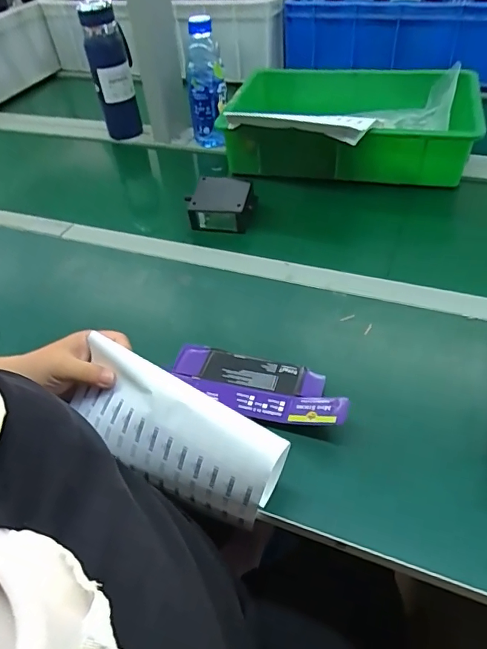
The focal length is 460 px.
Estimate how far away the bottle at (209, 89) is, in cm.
85.7
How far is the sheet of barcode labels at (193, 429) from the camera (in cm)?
41.6
